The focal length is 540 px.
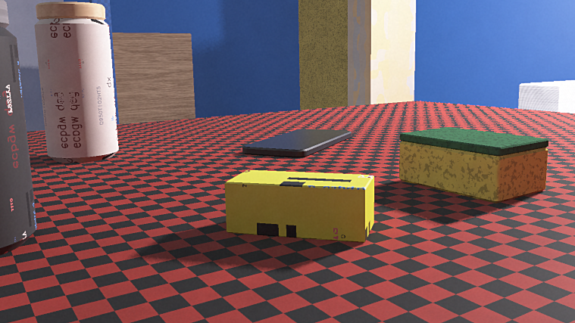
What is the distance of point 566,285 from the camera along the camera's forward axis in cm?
23.0

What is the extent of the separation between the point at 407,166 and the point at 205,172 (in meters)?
0.176

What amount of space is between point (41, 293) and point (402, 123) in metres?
0.629

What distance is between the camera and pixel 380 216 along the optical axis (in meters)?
0.336

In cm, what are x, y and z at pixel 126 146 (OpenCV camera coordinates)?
(-18.7, -1.8, 63.5)

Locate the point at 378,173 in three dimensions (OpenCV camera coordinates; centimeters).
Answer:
(7.8, 1.0, 45.9)

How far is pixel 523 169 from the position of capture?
14.48 inches

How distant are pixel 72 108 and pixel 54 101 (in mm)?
19

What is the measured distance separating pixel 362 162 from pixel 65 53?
29.8 centimetres

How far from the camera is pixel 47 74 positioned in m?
0.522

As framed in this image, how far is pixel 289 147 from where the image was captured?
550mm

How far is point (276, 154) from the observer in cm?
54.7

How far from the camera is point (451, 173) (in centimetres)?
38.5

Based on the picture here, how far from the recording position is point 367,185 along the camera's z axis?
29.1 cm

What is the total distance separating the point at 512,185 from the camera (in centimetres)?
36.3

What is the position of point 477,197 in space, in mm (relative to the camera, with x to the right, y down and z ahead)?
(131, 25, 369)

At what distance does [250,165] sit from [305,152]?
0.063m

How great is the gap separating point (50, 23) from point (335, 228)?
0.368 meters
